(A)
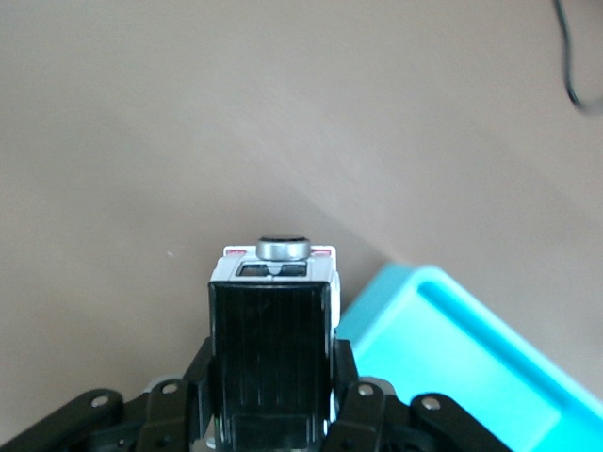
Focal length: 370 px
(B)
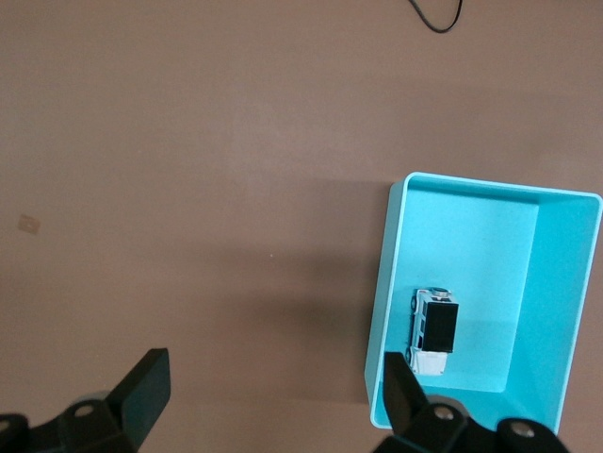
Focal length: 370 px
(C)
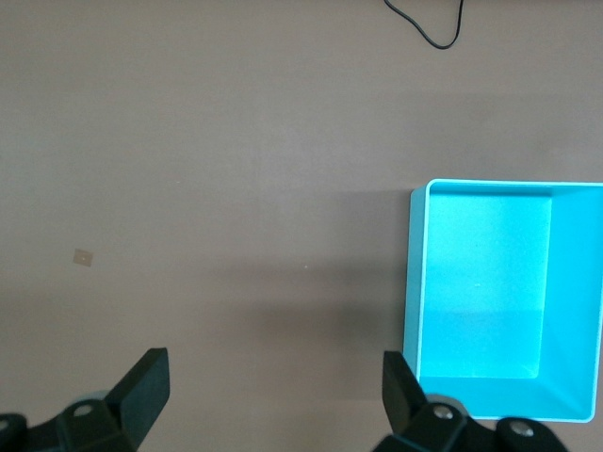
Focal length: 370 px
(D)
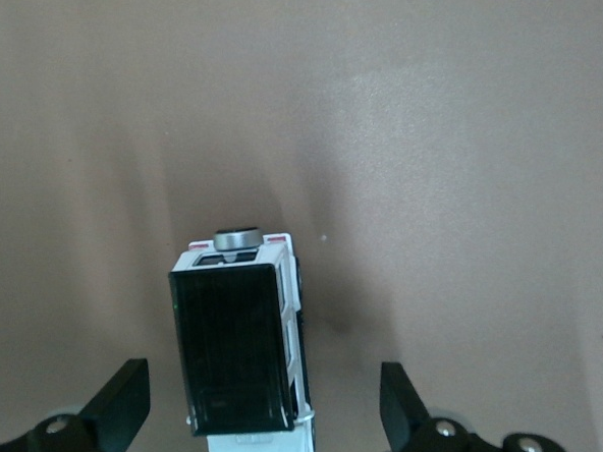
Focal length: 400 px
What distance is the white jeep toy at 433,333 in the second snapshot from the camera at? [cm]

About 49.5 centimetres.

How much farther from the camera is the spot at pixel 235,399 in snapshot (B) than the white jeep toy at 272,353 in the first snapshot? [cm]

42.4 centimetres.

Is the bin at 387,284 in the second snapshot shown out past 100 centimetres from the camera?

Nope.

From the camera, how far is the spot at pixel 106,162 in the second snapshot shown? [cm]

About 51.7 centimetres.

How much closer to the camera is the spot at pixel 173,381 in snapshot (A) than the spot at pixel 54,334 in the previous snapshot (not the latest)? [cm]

46.5 centimetres.

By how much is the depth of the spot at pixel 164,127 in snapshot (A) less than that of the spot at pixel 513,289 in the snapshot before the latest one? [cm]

24.8 centimetres.

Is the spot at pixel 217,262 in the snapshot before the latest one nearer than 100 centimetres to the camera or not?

Yep.

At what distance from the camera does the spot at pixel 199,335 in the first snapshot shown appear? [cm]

About 33.7 centimetres.

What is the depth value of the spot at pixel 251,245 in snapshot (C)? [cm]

About 57.3 centimetres.

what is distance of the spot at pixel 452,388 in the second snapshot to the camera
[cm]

About 55.8 centimetres.

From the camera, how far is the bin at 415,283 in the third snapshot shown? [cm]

About 50.9 centimetres.

